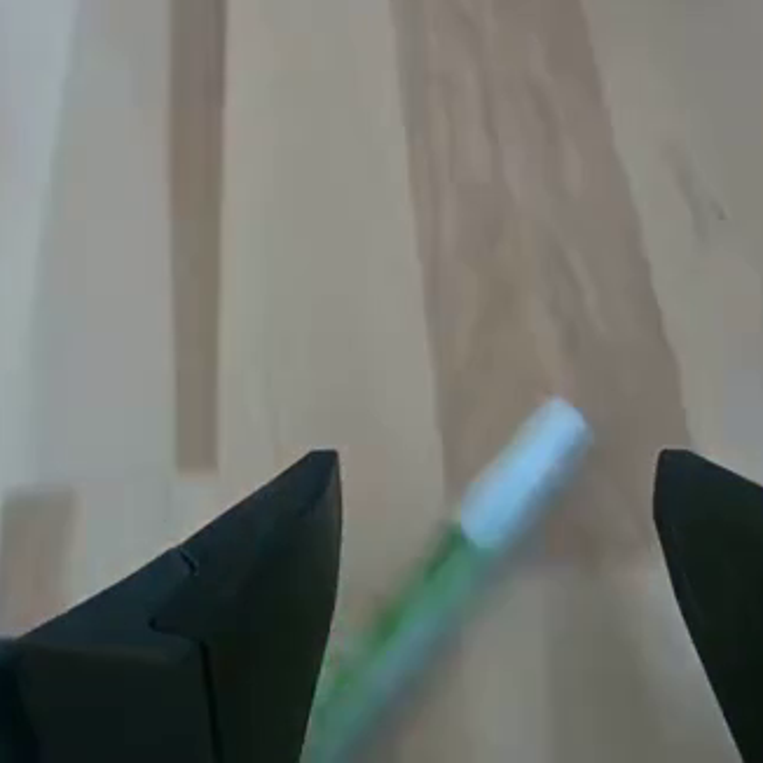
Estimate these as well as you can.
finger-to-green-and-white marker located at (363,679) gap: 4 centimetres
